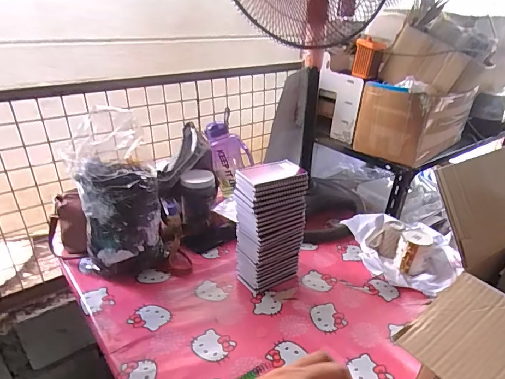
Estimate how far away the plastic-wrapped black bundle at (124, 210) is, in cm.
88.2
